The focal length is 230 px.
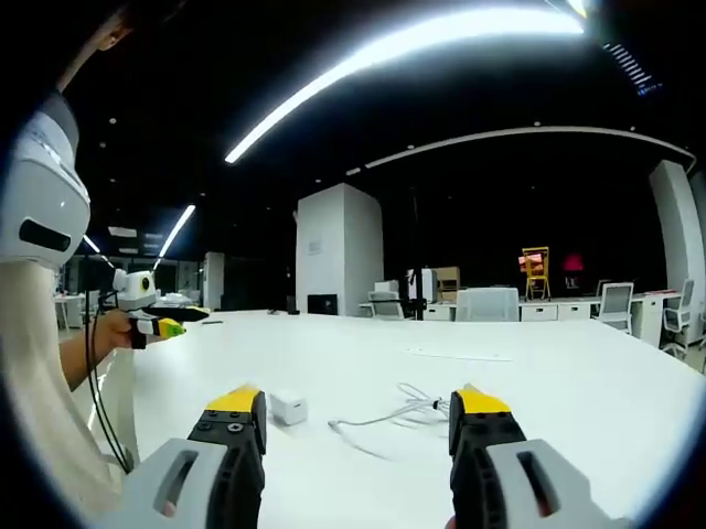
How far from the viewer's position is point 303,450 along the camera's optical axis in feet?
0.611

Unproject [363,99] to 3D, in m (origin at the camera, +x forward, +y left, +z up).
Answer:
(1.744, -0.064, 1.704)

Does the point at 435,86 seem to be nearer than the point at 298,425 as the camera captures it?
No

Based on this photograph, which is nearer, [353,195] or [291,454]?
[291,454]

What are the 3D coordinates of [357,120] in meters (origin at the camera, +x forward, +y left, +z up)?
(2.048, -0.012, 1.660)

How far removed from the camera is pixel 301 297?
3432mm

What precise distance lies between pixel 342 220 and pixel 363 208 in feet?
1.738

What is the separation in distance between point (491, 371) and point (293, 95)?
214.5 cm

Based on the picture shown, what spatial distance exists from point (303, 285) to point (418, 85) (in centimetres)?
297.3

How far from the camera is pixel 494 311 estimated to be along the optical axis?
4.482 ft

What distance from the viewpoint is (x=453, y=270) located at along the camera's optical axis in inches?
121.65

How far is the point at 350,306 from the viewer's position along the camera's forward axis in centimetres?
313.7

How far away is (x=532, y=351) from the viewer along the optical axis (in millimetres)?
446

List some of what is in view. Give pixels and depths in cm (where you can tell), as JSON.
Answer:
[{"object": "white table", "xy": [574, 364]}, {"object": "thin white Type-C cable", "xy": [386, 417]}, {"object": "small white charger adapter", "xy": [288, 407], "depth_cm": 23.6}]

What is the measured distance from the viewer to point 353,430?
0.230m

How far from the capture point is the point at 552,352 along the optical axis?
401 mm

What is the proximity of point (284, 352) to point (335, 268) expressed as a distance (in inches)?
101.06

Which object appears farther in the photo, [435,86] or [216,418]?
[435,86]
